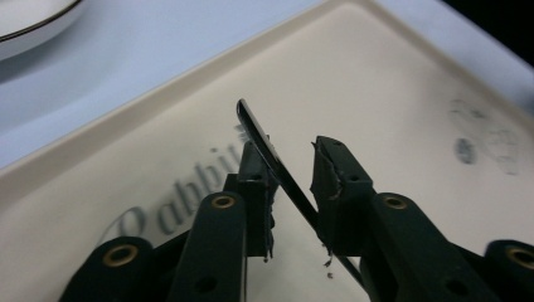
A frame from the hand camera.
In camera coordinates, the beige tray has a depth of 0.23 metres.
